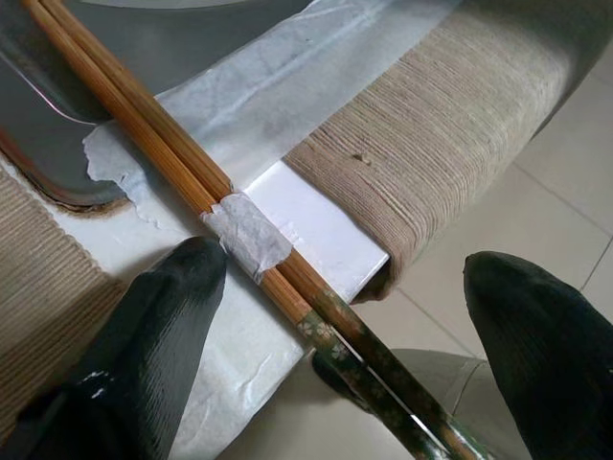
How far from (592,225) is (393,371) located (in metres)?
1.10

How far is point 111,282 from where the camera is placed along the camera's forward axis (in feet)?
0.34

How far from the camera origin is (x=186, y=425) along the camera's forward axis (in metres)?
0.09

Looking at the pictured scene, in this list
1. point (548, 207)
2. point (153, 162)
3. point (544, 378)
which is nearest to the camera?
point (544, 378)

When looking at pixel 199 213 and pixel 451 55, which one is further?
pixel 451 55

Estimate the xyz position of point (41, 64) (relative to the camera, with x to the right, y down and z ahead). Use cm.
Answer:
(-9.0, -5.6, 12.8)

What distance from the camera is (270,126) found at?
0.432 feet

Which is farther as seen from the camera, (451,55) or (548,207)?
(548,207)

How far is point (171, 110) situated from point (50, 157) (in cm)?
3.9

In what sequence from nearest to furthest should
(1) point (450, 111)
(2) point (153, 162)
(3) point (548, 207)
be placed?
(2) point (153, 162) < (1) point (450, 111) < (3) point (548, 207)

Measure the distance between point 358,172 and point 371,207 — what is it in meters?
0.01

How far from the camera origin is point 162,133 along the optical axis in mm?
117

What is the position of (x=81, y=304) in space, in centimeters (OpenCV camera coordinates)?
(-6.0, 1.9, 10.1)

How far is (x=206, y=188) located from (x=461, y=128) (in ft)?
0.30

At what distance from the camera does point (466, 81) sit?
0.15m

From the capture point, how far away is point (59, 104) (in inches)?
4.79

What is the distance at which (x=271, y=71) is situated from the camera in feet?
0.46

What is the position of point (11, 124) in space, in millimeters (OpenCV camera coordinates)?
(-92, -33, 118)

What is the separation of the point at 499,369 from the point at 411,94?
100 mm

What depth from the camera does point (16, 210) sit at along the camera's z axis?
0.355 ft

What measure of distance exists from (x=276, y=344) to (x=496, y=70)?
13.4cm

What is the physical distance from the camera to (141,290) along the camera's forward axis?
7.2cm

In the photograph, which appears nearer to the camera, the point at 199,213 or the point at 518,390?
the point at 518,390
